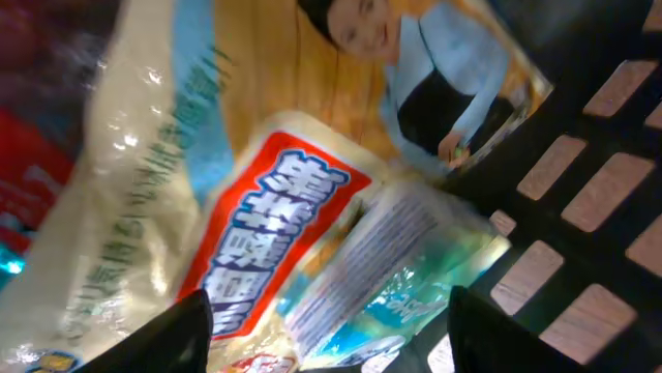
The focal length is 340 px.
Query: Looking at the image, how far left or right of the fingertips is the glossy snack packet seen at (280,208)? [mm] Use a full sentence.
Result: To line the gripper up with the glossy snack packet seen at (280,208), it needs to move 15 millimeters to the left.
